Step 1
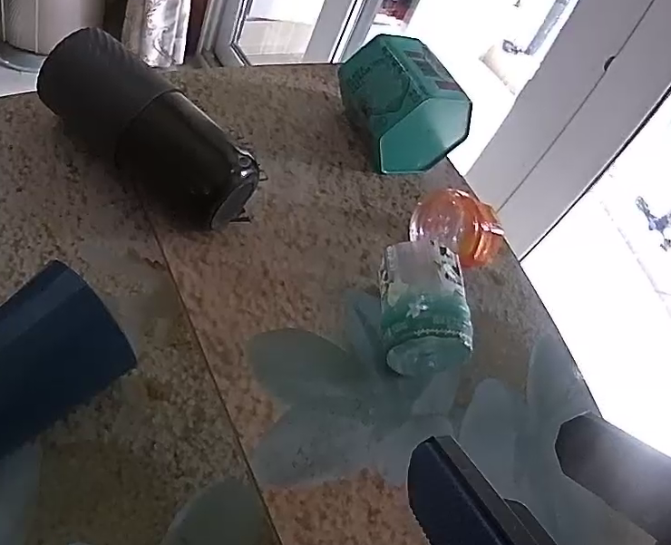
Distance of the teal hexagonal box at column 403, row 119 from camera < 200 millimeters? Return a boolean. false
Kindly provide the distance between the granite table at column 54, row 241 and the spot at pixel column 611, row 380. 1578 millimeters
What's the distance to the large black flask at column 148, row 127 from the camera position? 353 millimeters
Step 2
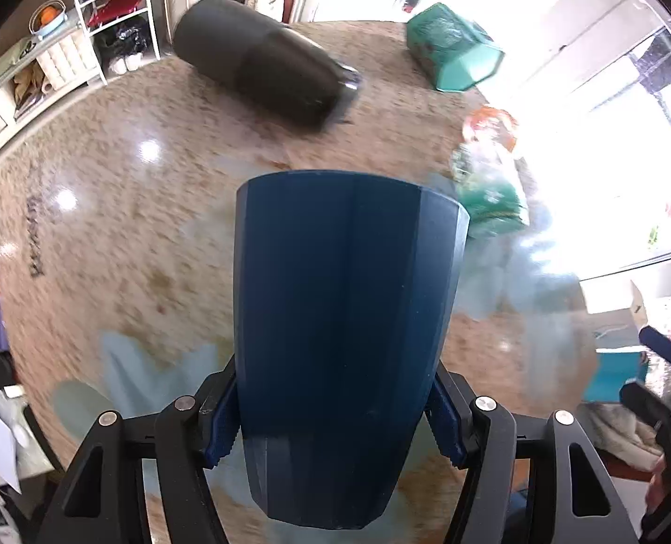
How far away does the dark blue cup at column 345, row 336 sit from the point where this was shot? 63 millimeters
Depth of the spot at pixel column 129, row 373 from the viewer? 168 millimeters
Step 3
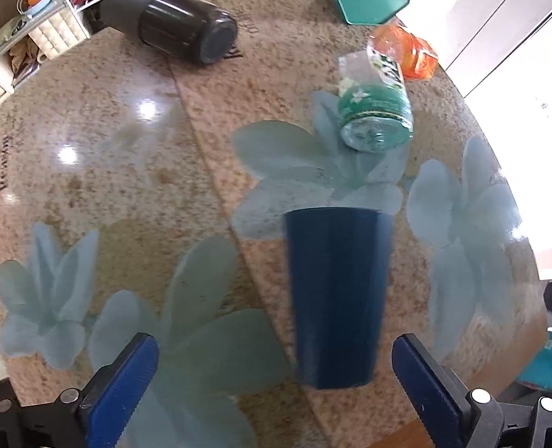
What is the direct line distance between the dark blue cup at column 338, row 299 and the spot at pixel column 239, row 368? 108 millimeters
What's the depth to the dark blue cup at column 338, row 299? 158 millimeters
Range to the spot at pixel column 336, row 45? 280 millimeters
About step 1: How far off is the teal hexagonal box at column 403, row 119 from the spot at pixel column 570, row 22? 455 millimeters
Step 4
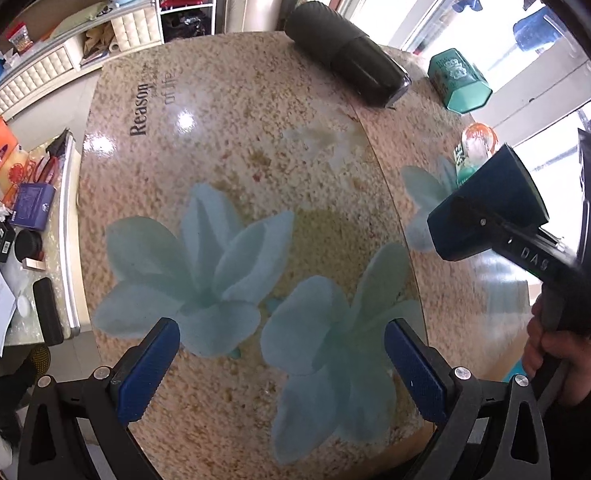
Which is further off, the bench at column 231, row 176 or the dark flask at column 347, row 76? the dark flask
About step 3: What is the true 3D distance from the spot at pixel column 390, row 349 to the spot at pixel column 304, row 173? 172 millimeters
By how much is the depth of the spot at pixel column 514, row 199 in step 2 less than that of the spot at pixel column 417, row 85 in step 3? 56 millimeters
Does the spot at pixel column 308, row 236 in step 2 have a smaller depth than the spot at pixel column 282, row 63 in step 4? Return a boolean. true
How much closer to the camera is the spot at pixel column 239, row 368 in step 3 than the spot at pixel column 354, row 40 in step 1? 980 millimeters
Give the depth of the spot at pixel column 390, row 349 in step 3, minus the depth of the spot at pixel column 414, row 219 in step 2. 153 millimeters
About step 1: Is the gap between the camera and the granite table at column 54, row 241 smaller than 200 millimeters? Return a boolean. false
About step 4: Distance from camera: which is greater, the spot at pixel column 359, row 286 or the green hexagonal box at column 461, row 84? the green hexagonal box at column 461, row 84
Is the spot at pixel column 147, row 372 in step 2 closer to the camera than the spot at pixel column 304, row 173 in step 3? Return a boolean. true
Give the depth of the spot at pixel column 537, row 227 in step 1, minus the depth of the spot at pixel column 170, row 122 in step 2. 657 millimeters
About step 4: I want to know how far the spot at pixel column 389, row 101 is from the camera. 254 millimeters
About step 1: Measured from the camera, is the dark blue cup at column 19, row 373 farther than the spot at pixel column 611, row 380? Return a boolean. false
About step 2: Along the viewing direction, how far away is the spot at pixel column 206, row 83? 225 millimeters
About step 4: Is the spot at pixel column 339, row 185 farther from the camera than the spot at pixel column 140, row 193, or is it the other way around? the spot at pixel column 339, row 185
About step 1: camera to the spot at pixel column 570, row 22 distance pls 707 millimeters
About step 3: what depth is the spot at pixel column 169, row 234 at 223 millimeters
